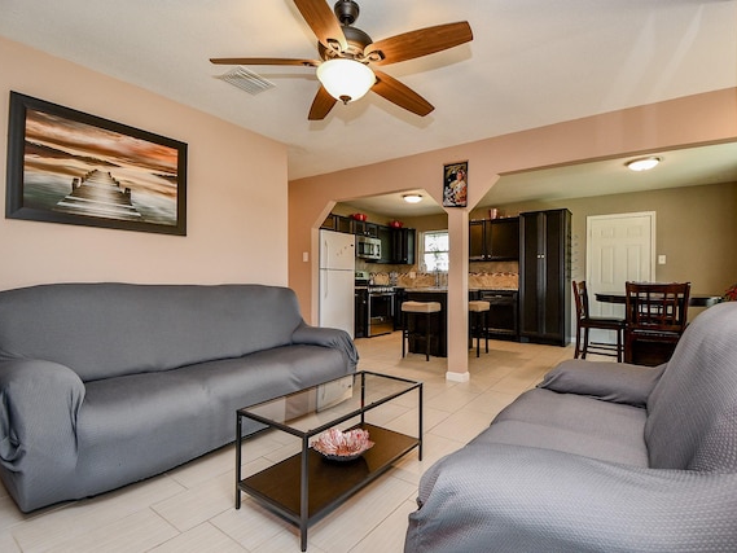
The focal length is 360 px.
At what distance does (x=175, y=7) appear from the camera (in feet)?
6.59

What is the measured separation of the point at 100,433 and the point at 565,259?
5.88m

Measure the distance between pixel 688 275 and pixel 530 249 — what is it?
7.29 feet

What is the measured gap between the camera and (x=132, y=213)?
279 centimetres

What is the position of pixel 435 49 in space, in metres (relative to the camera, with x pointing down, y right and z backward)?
(-1.12, 0.34, -1.79)

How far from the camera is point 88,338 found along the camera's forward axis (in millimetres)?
2209

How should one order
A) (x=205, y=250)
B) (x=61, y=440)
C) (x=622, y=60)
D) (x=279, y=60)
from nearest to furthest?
1. (x=61, y=440)
2. (x=279, y=60)
3. (x=622, y=60)
4. (x=205, y=250)

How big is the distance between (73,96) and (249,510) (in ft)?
9.27

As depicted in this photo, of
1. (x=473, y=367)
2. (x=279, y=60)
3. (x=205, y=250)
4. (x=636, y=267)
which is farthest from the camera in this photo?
(x=636, y=267)

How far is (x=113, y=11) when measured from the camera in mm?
2057

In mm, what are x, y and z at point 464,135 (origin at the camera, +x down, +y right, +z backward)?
(-1386, 950, -3543)

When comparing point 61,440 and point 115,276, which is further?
point 115,276

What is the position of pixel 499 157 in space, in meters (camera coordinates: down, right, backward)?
(-1.18, 1.30, -3.54)

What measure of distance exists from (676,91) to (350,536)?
11.7 feet

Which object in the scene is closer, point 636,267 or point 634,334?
point 634,334

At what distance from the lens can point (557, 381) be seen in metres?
1.81

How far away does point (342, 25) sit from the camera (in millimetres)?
1887

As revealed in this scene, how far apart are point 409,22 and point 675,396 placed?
85.3 inches

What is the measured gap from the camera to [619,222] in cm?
561

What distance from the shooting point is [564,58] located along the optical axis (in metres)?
2.30

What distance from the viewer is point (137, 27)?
7.18 ft

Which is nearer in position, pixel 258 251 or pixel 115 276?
pixel 115 276

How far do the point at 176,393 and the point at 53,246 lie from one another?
4.52 ft
